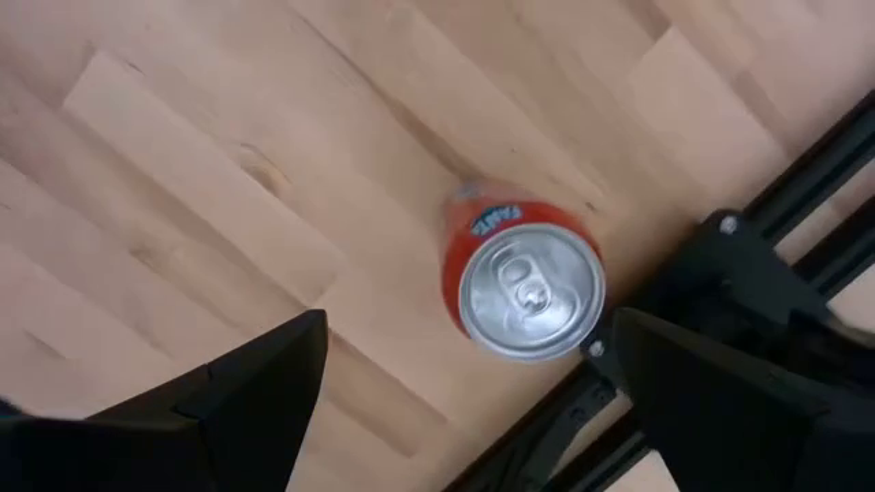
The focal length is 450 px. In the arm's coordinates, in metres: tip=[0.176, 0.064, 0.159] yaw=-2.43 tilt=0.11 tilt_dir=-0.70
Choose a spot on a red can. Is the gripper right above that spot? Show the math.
Red can: pixel (527, 279)
Where the gripper would land: (465, 266)
Offset right in the image: about 0.021 m
Offset up in the image: about -0.005 m
Image right, in the arm's axes = (cos(yaw), sin(yaw)) = (cos(-2.43), sin(-2.43)) = (-0.757, -0.653)
Image up, in the arm's axes = (-sin(yaw), cos(yaw)) = (0.653, -0.757)
Move = offset right * image right + offset up * image up = 0.021 * (-0.757, -0.653) + (-0.005) * (0.653, -0.757) = (-0.019, -0.010) m
New position = tip + move = (0.176, 0.064) + (-0.019, -0.010) = (0.157, 0.054) m
Length of the move = sqrt((-0.019)^2 + (-0.010)^2) = 0.021 m
Lined up (within 0.02 m)? 0.021 >= 0.02, so no
